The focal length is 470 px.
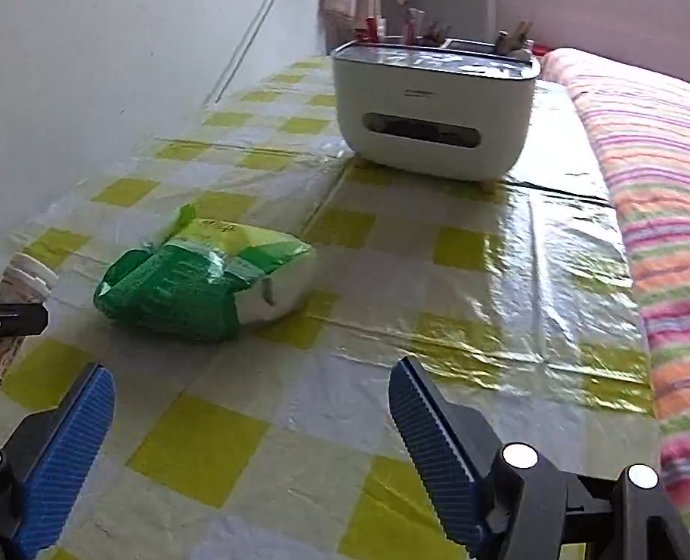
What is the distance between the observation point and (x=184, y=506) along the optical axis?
0.190 m

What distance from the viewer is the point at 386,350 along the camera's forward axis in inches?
10.96

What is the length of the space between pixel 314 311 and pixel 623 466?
0.715 ft

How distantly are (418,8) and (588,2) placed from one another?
1058 millimetres

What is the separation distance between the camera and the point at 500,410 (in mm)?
242

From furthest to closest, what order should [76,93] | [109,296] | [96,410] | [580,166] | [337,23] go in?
[337,23], [76,93], [580,166], [109,296], [96,410]

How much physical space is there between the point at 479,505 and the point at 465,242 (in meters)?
0.311

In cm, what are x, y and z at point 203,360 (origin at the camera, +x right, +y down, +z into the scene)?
(-8.3, 4.9, 26.6)

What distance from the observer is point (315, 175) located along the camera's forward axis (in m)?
0.463

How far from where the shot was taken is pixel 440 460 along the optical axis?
91mm

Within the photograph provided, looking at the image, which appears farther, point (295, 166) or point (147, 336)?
point (295, 166)

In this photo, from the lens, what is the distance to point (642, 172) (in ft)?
1.646

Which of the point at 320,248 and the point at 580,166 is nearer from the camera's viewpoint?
the point at 320,248

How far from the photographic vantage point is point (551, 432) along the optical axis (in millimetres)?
228

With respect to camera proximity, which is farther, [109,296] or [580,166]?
[580,166]

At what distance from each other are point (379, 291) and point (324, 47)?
57.51 inches

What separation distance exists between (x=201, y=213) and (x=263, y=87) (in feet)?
1.419

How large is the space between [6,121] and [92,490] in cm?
58.9

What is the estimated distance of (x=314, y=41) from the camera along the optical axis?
1.432m

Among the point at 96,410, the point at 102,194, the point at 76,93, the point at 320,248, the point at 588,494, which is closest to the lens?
the point at 588,494

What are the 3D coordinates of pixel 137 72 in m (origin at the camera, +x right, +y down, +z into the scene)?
(-0.375, -0.389, 0.739)

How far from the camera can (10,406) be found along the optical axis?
22.0cm

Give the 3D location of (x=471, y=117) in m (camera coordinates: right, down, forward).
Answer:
(0.116, -0.139, 0.383)
